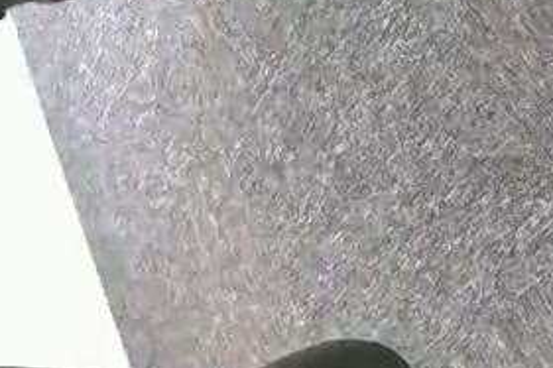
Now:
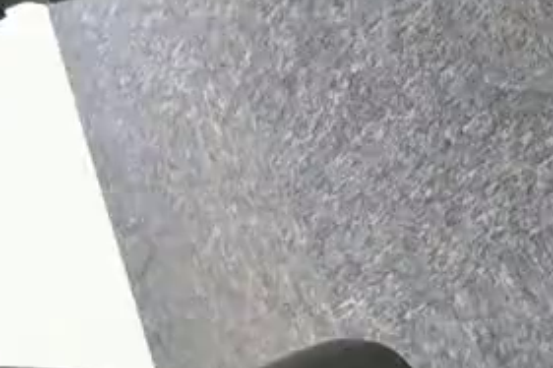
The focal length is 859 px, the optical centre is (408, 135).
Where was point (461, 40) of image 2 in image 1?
[436, 114]
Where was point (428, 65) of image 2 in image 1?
[407, 141]
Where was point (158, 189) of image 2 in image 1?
[159, 284]
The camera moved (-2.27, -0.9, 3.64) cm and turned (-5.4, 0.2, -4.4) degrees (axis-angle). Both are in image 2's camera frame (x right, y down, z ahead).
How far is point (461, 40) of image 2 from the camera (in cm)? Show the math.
In image 1: (436, 114)
Lens distortion: small
Corrected for the turn = (436, 114) rotated by (5.4, -0.2, 4.4) degrees = (438, 35)
Parallax in x = 438 − 461 = -23 px
Pixels from centre = 438 − 408 = 30 px
Depth = (focal length × move right − pixels from centre × move ahead) ÷ parallax = (859 × (-2.27) − 30 × 3.64) ÷ (-23) = (-1949.93 − 109.2) ÷ (-23) = -2059.13 ÷ (-23) = 89.5 cm
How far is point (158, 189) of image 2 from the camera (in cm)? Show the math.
In image 1: (159, 284)
Lens distortion: small
Corrected for the turn = (159, 284) rotated by (5.4, -0.2, 4.4) degrees = (151, 183)
Parallax in x = 151 − 158 = -7 px, too small to triangulate
Depth ≈ 150.3 cm
